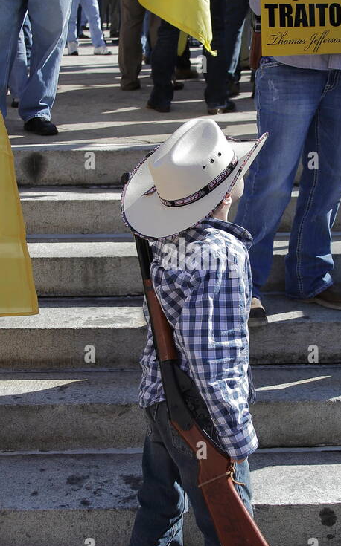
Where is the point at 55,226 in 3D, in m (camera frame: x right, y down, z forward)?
(-0.63, -0.25, 4.50)

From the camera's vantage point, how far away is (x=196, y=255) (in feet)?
7.72

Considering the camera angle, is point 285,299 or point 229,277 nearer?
point 229,277

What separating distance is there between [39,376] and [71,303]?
1.64 feet

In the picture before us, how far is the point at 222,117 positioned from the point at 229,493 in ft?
14.4

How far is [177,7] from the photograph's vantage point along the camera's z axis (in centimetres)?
420

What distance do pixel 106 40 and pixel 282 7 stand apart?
11.9m

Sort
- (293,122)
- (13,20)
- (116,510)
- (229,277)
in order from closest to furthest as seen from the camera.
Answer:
(229,277) → (116,510) → (293,122) → (13,20)

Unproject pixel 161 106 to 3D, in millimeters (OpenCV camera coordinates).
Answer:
(-65, -1304, 6443)

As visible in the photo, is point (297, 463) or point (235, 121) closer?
point (297, 463)

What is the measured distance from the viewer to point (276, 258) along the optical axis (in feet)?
13.8

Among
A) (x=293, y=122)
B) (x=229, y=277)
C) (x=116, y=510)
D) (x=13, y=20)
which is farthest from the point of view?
(x=13, y=20)

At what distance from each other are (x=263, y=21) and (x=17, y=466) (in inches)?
84.3

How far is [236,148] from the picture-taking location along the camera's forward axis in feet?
8.55

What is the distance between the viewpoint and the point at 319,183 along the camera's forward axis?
12.8 feet

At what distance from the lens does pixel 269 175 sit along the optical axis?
3722 millimetres

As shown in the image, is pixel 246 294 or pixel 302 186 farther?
pixel 302 186

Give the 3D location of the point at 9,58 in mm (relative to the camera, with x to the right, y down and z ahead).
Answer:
(-1032, -1379, 5330)

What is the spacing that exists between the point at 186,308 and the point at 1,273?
1370 mm

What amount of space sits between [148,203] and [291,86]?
147cm

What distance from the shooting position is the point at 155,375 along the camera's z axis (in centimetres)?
253

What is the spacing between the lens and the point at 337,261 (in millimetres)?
4226

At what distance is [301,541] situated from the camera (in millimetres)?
3063
